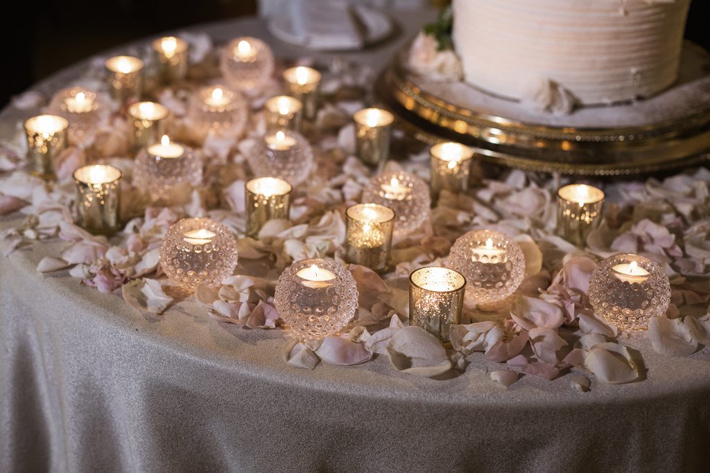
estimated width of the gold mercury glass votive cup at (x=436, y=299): 6 cm.
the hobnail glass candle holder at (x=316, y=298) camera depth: 136 cm.
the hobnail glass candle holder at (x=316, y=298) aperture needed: 9 cm.
